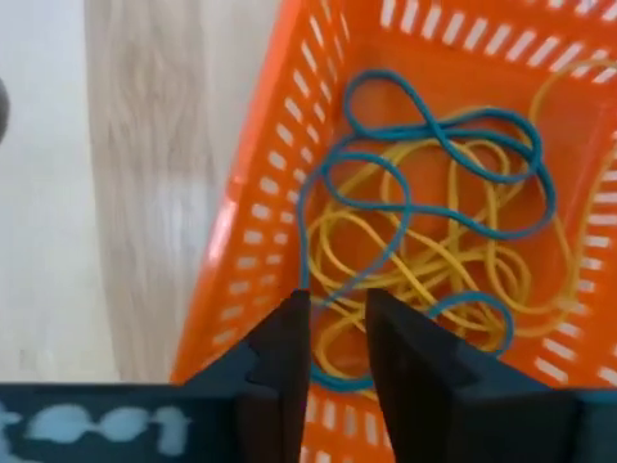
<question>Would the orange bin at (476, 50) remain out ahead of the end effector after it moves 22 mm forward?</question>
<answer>Yes</answer>
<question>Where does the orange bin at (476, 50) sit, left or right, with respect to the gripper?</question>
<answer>Right</answer>
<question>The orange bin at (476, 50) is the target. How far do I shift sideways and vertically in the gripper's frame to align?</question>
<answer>Right 47 mm, up 66 mm</answer>
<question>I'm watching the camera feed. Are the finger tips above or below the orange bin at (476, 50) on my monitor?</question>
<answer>Below</answer>
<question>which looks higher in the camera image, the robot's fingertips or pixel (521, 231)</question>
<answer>Pixel (521, 231)</answer>
